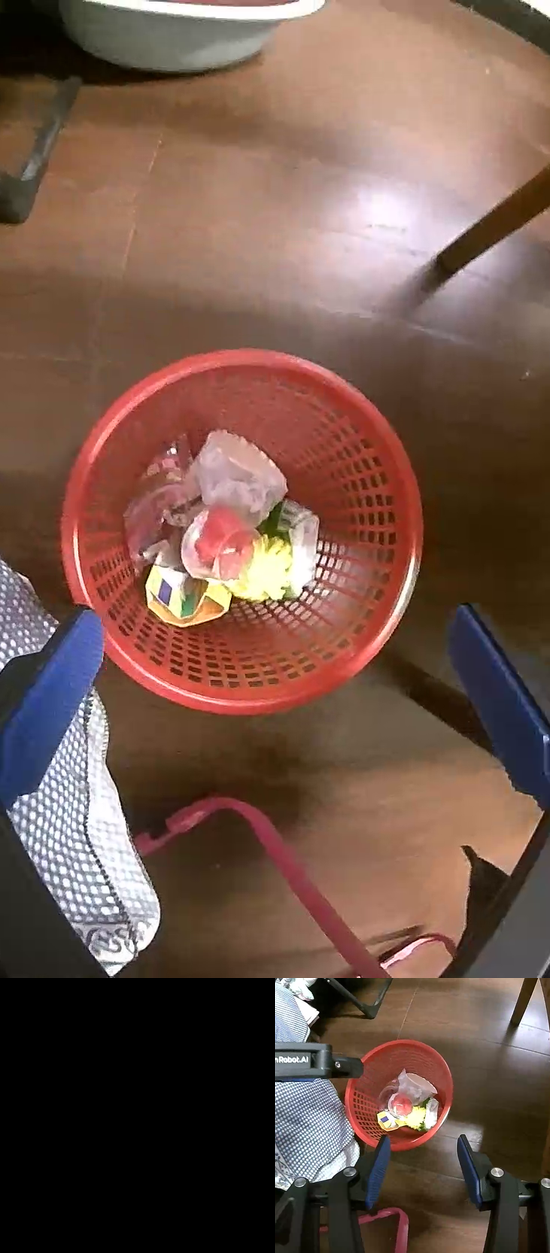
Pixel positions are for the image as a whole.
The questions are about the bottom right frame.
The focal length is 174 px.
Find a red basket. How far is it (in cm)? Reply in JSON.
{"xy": [361, 1106], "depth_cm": 35.2}
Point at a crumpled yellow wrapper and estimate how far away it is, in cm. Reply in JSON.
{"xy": [387, 1122], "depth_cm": 38.9}
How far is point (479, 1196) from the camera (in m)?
0.065
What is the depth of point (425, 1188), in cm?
41.3
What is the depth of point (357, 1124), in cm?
30.6
